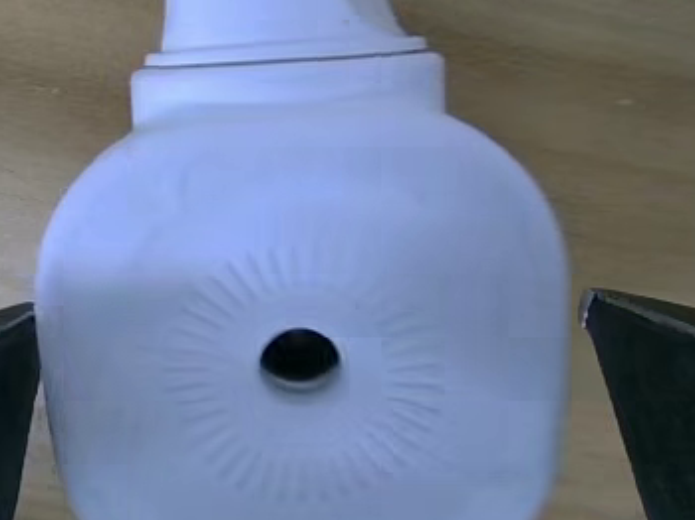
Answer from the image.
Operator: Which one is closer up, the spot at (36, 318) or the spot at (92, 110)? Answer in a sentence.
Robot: The spot at (36, 318) is nearer the lens.
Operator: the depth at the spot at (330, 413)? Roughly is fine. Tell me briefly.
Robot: 9 centimetres, roughly.
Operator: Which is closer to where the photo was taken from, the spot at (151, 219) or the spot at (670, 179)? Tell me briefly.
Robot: Going with the spot at (151, 219).
